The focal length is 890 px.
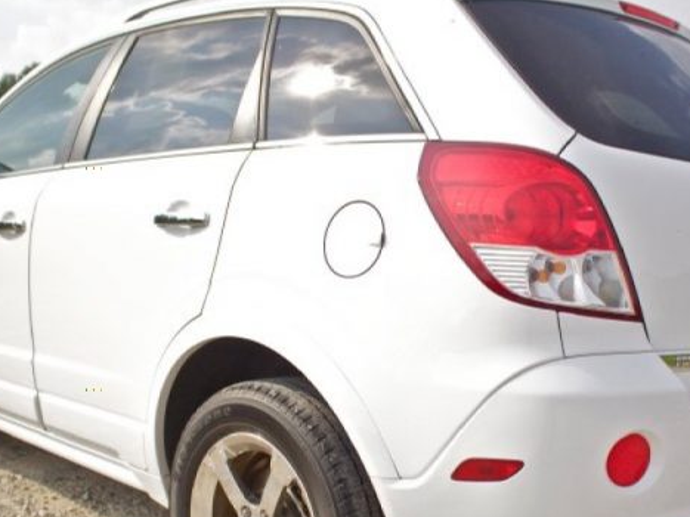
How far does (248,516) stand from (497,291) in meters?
0.98

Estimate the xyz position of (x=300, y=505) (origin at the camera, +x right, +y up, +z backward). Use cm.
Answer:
(-11, -64, -228)

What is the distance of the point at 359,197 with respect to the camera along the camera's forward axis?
2.09m

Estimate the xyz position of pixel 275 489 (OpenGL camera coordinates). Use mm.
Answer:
(-177, -590, -2256)

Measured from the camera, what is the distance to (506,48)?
217 cm

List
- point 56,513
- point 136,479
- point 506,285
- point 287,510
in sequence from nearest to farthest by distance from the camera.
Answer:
point 506,285, point 287,510, point 136,479, point 56,513

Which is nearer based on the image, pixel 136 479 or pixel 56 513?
pixel 136 479

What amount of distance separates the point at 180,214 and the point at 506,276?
1089 mm

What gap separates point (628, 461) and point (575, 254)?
0.45 metres

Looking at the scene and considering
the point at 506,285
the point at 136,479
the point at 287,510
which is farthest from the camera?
the point at 136,479

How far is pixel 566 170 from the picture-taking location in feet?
6.34

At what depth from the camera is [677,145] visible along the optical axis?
7.17ft

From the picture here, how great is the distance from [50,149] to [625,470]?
246 centimetres

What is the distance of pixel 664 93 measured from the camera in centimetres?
237

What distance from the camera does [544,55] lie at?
7.22ft

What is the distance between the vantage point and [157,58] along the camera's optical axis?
3096 millimetres

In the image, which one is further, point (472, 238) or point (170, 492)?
point (170, 492)

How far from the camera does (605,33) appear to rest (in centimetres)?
248

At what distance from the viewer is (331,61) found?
2422 mm

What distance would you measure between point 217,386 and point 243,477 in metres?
0.35

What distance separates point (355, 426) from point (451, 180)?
1.94 feet

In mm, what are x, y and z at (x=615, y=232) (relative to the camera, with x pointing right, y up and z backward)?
(587, 56, -1924)

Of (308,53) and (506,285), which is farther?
(308,53)
